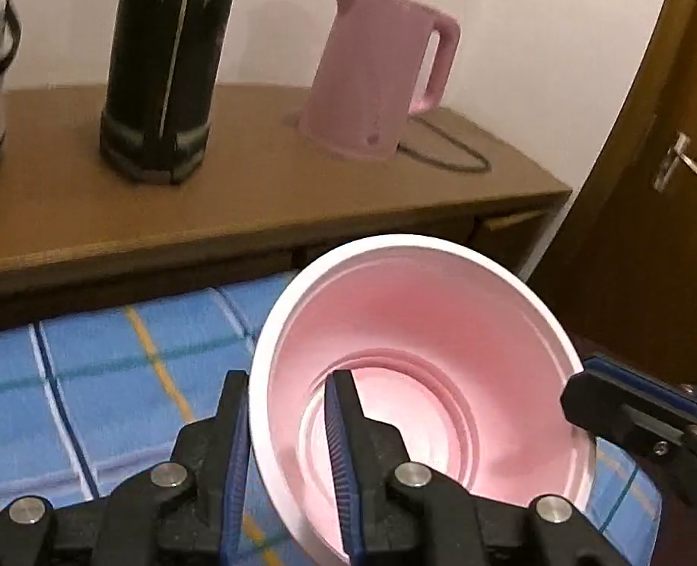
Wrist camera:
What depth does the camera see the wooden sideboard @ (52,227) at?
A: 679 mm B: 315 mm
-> B: 315 mm
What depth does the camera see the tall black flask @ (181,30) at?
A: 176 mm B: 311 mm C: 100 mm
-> B: 311 mm
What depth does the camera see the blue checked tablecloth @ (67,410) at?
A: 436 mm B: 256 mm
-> B: 256 mm
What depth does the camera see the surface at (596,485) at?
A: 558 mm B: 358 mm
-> B: 358 mm
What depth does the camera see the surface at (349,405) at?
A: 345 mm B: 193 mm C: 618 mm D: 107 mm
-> D: 107 mm
